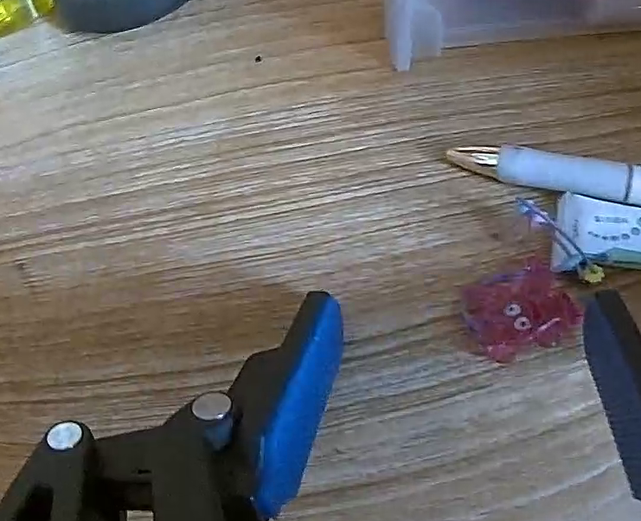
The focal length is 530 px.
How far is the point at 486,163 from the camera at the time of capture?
0.148m

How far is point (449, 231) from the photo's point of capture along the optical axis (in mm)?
143

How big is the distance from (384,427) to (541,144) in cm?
9.9

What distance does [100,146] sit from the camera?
176 millimetres

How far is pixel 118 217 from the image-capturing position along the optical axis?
0.526 feet

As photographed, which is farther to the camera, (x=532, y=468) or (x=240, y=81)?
(x=240, y=81)

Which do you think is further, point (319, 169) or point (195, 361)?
point (319, 169)

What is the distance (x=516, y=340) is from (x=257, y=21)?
0.160 metres

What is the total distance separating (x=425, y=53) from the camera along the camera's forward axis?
0.176 meters

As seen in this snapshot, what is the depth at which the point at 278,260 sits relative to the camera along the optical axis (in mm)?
146

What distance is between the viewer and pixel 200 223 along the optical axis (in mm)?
155

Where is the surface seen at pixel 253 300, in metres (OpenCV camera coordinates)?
(-0.018, 0.011, 0.141)

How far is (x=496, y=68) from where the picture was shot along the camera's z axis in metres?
0.172

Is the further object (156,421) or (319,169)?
(319,169)

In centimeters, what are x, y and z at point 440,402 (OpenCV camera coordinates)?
(2.7, 3.4, 12.1)

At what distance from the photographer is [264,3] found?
20.8 cm

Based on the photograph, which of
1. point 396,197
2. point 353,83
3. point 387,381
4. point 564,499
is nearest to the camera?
point 564,499

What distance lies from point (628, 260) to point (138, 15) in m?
0.208

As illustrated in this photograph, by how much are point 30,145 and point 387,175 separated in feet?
0.457

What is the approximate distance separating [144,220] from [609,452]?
0.142 m

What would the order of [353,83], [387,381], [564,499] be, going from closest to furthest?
[564,499] < [387,381] < [353,83]

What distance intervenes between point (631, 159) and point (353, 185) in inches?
3.51

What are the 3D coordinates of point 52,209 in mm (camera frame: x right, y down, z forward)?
(-93, -13, 165)
